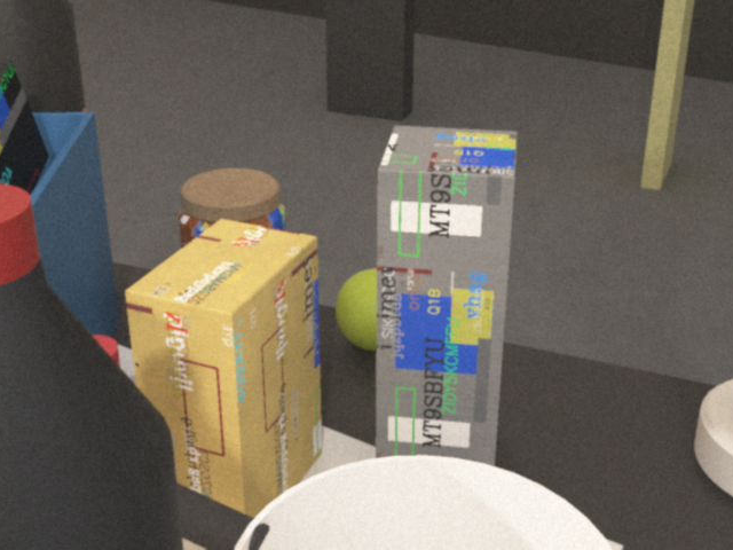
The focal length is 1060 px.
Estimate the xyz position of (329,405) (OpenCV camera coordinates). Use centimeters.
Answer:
(-2.6, 9.0, 73.6)

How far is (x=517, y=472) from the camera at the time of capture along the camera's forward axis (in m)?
0.669

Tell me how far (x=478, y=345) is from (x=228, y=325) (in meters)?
0.151

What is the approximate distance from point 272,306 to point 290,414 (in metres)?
0.082

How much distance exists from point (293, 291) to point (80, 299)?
20.0 cm

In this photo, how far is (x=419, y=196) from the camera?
0.567 metres

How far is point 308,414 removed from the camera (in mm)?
650

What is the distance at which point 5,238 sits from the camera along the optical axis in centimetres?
25.6

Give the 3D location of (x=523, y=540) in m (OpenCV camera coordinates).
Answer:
(0.077, 0.130, 0.521)

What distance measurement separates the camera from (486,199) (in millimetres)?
563

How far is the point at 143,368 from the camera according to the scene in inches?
22.53

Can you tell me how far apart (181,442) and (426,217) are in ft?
0.602

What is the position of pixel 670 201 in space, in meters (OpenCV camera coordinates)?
(0.786, -0.191, 2.748)

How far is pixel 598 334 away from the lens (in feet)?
7.044

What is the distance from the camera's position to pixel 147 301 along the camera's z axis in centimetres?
55.0

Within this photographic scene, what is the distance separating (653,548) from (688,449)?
0.104 m

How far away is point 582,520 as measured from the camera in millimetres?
484
